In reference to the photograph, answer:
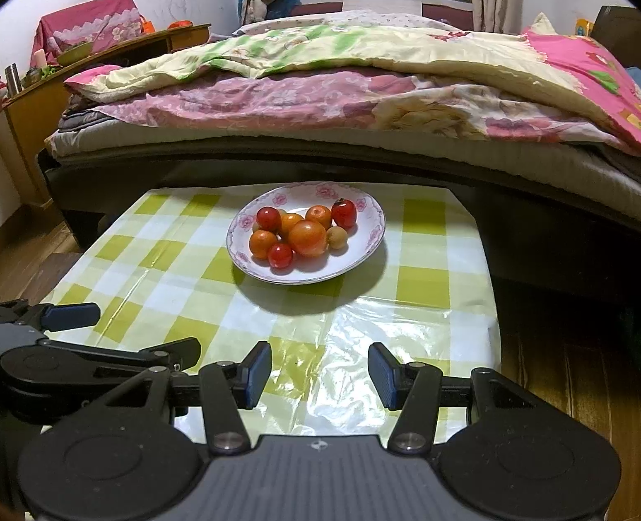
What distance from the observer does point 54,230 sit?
3.151 feet

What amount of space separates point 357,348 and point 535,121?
0.333m

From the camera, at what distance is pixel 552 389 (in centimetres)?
42.6

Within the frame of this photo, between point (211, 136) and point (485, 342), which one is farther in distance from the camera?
point (211, 136)

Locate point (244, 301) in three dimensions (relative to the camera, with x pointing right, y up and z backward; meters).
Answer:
(-0.080, -0.042, -0.315)

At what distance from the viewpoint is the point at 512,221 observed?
1.191ft

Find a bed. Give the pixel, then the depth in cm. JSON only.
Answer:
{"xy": [358, 127], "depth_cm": 35.2}

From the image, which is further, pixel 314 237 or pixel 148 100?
pixel 148 100

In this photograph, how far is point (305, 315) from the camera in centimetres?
29.4

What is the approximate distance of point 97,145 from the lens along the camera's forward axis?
527 millimetres

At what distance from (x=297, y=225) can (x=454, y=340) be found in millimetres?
195

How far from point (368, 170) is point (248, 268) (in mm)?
204

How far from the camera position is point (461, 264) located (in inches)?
12.57

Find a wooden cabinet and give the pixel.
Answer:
(39, 102)

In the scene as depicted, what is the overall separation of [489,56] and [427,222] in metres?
0.293

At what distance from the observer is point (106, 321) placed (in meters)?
0.302

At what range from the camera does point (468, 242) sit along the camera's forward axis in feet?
1.115

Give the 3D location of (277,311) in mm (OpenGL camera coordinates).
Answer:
(-42, -50, -301)

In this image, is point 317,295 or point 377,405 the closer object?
point 377,405
